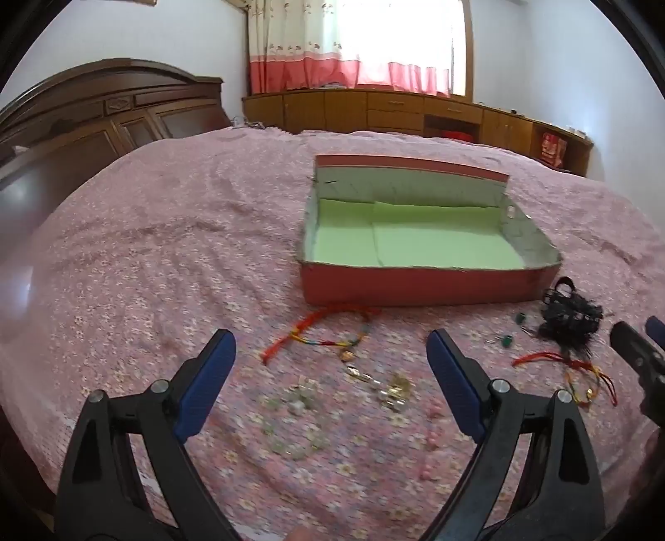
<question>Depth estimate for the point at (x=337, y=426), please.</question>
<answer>~105 mm</answer>
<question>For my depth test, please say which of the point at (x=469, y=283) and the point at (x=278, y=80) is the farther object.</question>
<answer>the point at (x=278, y=80)</answer>
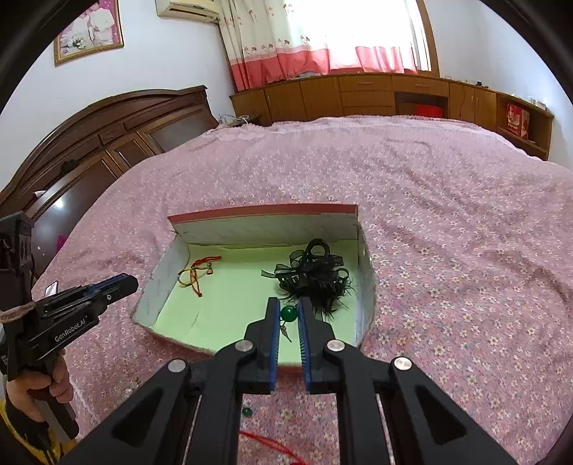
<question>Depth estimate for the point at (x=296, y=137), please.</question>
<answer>~845 mm</answer>
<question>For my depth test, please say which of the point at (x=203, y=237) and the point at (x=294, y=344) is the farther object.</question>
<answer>the point at (x=203, y=237)</answer>
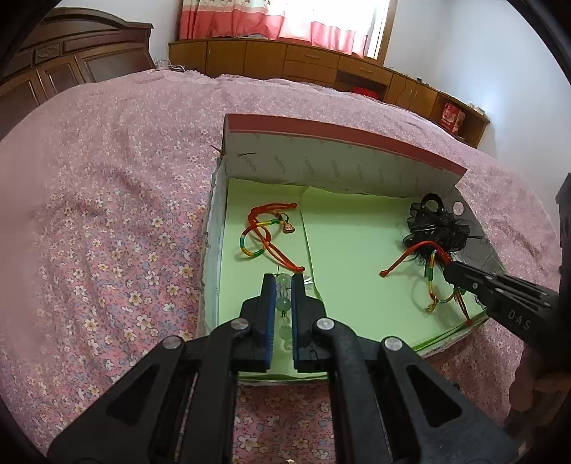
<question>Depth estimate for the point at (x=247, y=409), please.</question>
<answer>~95 mm</answer>
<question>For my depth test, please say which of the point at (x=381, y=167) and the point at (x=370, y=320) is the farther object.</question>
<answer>the point at (x=381, y=167)</answer>
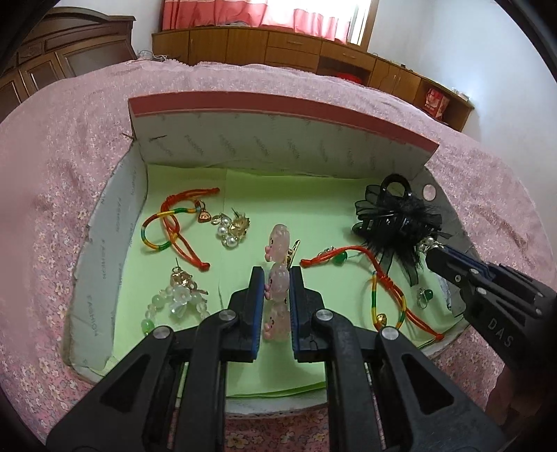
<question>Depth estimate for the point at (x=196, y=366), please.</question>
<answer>~51 mm</answer>
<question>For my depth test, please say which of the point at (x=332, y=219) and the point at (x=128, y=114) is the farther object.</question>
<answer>the point at (x=128, y=114)</answer>
